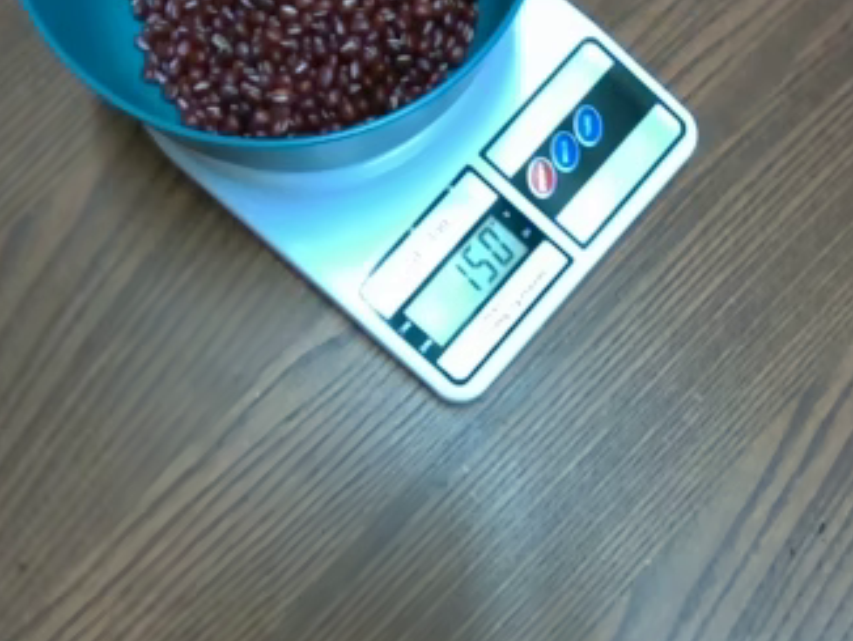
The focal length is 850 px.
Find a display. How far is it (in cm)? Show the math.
Pixel: (480, 265)
Edges: (421, 331), (509, 231)
Span in pixels = √((509 - 421)² + (331 - 231)²) = 133 px
Actual span ≈ 5.2 cm
Distance from the camera = focal length × actual span / span in pixels = 850 × 5.2 / 133 = 33.2 cm
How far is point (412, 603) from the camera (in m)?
0.330
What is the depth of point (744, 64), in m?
0.362
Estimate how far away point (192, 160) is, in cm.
32.2
